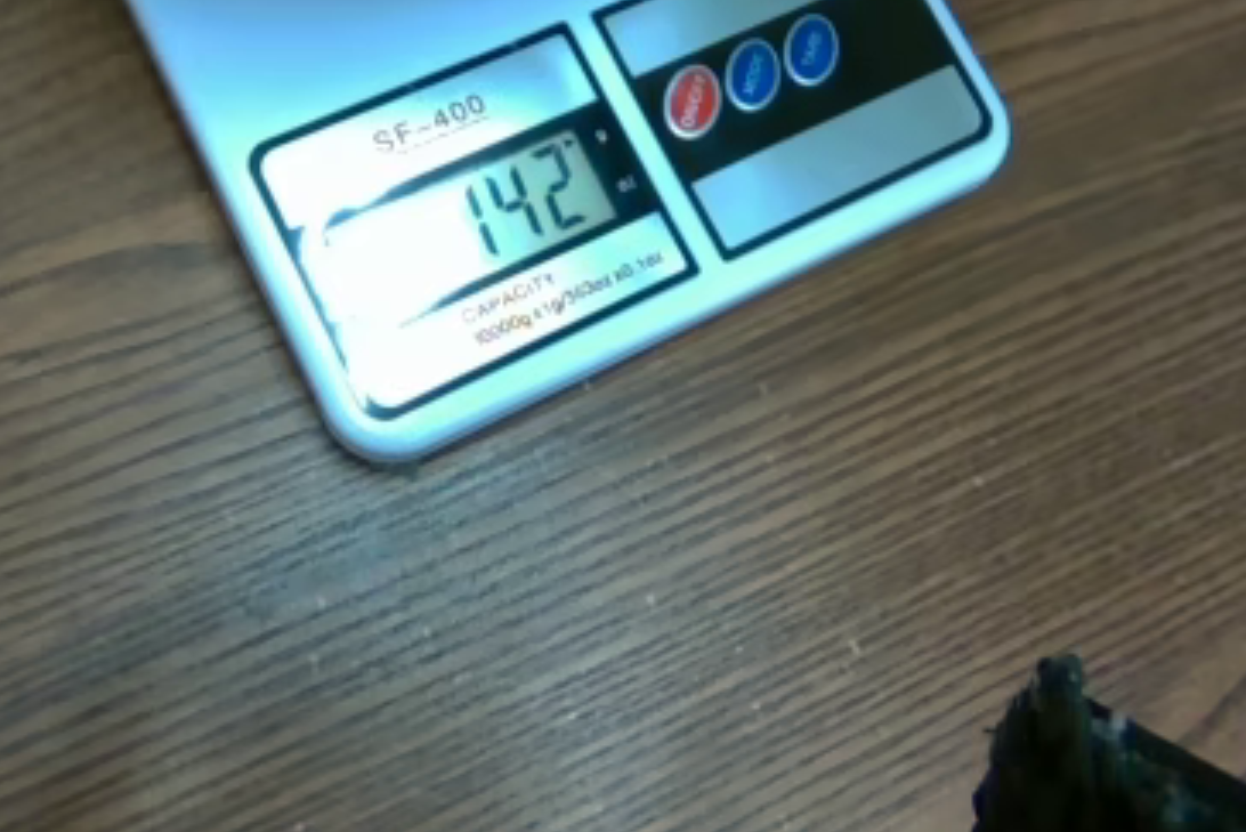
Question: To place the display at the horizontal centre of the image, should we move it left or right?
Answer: Right

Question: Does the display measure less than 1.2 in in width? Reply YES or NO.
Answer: YES

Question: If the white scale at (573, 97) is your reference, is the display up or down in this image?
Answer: Down

